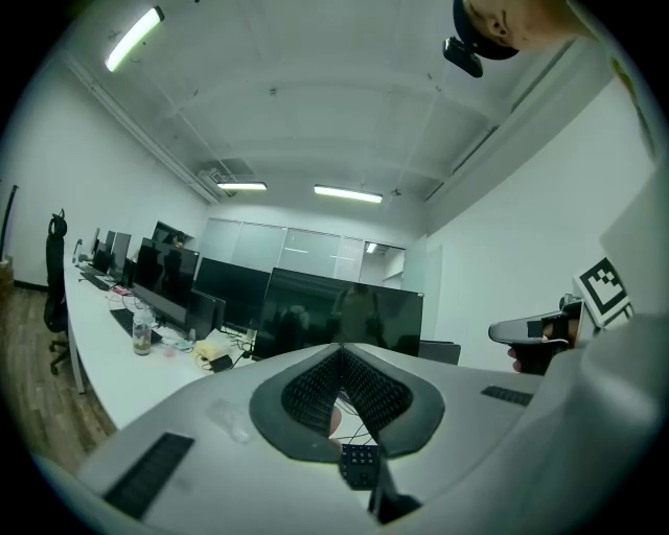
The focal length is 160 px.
Input: nearer the camera? the spot at pixel (450, 205) or the spot at pixel (268, 225)
Output: The spot at pixel (450, 205)
Input: does the spot at pixel (430, 233) exceed 1 meter in distance from the camera
Output: Yep
Input: Estimate the true distance between the spot at pixel (450, 205) and the spot at pixel (347, 207).
Output: 2.01 meters
Input: Find the distance between the spot at pixel (347, 207) and the camera.
Output: 3.28 meters
